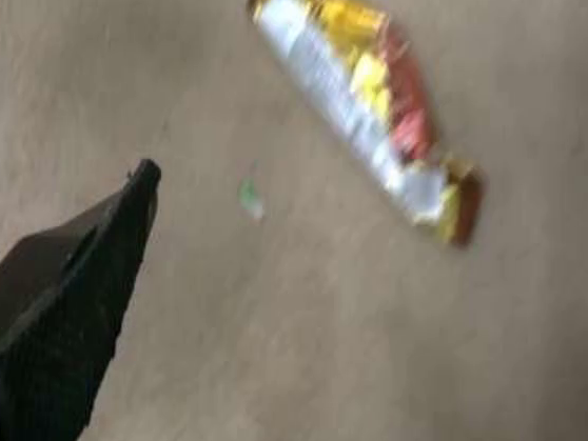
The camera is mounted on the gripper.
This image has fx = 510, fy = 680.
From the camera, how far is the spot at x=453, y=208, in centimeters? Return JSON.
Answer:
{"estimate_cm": 29.3}
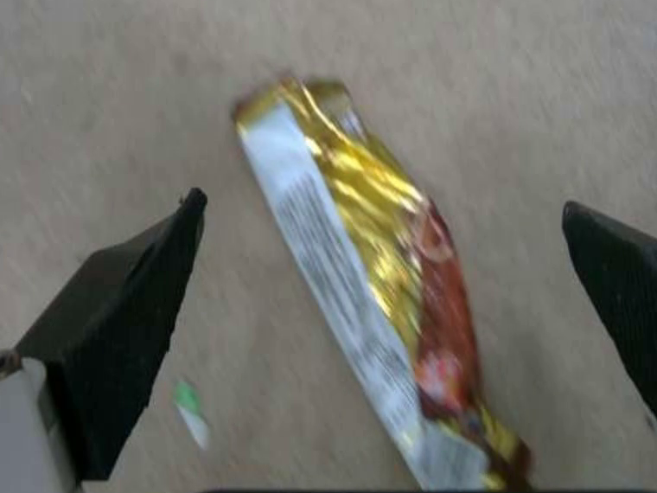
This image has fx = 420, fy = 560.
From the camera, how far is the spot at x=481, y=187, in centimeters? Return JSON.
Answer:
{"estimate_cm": 21.0}
